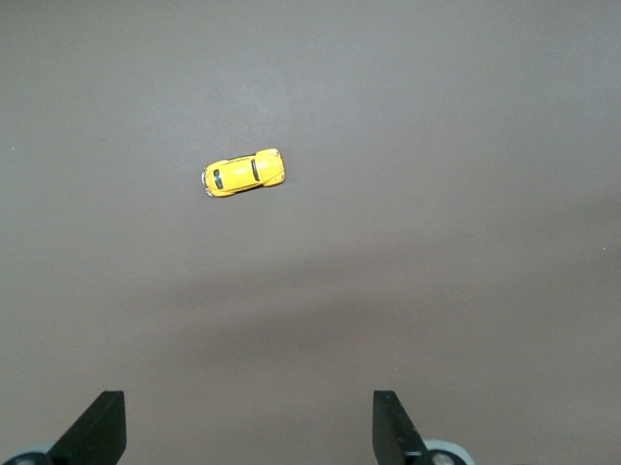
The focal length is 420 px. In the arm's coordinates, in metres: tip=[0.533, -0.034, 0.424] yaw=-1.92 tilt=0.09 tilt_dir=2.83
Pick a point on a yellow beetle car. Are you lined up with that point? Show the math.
Yellow beetle car: at (242, 173)
Going straight down, the gripper lands at: (268, 227)
Offset right in the picture ≈ -0.033 m
Offset up in the picture ≈ 0.075 m
Picture right, in the arm's axes = (cos(yaw), sin(yaw)) = (cos(-1.92), sin(-1.92)) = (-0.342, -0.940)
Picture up, in the arm's axes = (-sin(yaw), cos(yaw)) = (0.940, -0.342)
Move = offset right × picture right + offset up × picture up = -0.033 × (-0.342, -0.940) + 0.075 × (0.940, -0.342) = (0.082, 0.005) m
Target = tip + move = (0.533, -0.034) + (0.082, 0.005) = (0.615, -0.029) m
Distance to move = √(0.082² + 0.005²) = 0.082 m
Lined up (within 0.02 m)? 0.082 ≥ 0.02, so no
